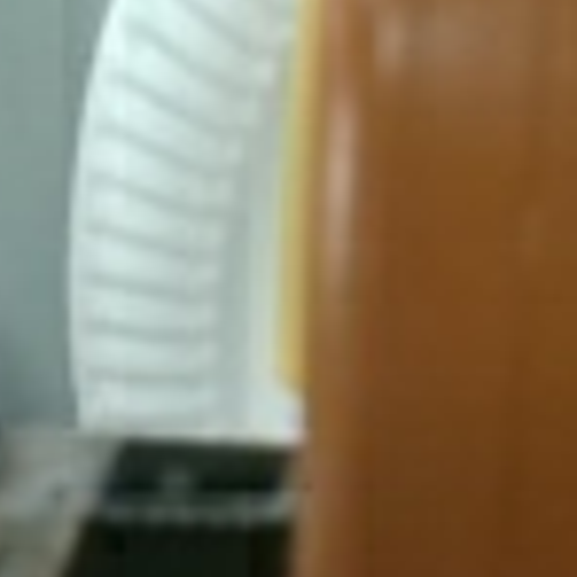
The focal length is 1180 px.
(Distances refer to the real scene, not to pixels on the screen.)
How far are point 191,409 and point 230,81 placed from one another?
0.059 metres

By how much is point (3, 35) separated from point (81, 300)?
68 millimetres

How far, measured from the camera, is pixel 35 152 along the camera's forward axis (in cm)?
25.4

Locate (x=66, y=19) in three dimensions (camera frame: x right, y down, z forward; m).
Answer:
(-0.043, -0.052, 0.242)

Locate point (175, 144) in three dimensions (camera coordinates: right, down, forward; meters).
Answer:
(-0.019, -0.024, 0.203)

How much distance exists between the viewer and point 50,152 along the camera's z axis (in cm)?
25.0

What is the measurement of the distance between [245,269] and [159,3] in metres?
0.045

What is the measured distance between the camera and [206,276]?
0.682ft

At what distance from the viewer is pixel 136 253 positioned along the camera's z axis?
0.694ft

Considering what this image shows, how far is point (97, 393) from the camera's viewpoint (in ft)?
0.726

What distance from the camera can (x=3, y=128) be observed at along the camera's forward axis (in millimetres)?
260

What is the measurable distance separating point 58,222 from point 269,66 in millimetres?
78

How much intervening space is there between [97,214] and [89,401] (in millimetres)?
35

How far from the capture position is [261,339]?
0.208 meters

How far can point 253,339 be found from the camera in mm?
209

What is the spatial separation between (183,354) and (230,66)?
2.04 inches

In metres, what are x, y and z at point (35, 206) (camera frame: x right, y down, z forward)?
(-0.053, -0.017, 0.256)

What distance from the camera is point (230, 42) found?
19.2 centimetres
